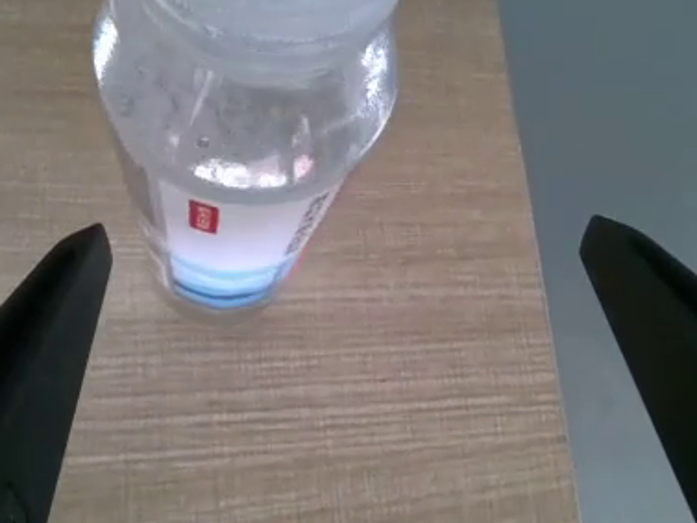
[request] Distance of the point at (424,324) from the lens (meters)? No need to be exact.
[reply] Roughly 0.27 m from the viewpoint.
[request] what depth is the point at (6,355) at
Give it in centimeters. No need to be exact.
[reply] The camera is 8 cm from the point at (6,355).
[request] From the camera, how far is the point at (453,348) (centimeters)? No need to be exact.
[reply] 27 cm or so.
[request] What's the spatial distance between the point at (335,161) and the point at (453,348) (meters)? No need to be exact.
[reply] Around 0.18 m.
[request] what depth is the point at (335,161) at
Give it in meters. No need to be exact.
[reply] Roughly 0.11 m from the viewpoint.
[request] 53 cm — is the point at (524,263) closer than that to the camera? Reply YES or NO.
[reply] YES
